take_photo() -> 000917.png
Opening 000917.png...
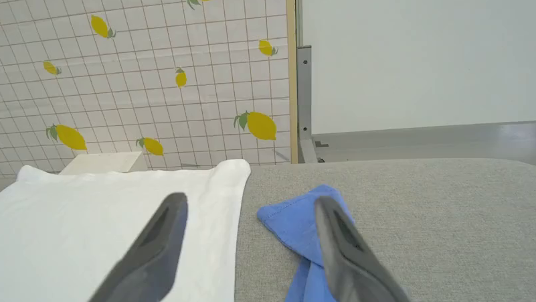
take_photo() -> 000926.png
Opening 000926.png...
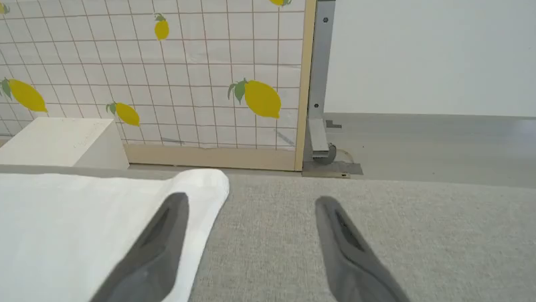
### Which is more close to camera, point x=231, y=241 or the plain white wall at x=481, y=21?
point x=231, y=241

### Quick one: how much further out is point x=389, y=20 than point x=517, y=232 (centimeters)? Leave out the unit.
57.4

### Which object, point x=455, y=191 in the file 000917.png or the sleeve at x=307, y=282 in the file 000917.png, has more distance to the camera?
point x=455, y=191 in the file 000917.png

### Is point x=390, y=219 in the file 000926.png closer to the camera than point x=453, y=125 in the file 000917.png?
Yes

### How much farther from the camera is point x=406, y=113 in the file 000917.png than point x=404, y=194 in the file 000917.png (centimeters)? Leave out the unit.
73.5

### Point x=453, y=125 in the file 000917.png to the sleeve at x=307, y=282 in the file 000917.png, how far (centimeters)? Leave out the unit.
107.6

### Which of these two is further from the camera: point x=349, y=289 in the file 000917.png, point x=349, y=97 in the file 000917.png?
point x=349, y=97 in the file 000917.png

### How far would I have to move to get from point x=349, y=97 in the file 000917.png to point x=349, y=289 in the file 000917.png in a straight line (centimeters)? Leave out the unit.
105.5

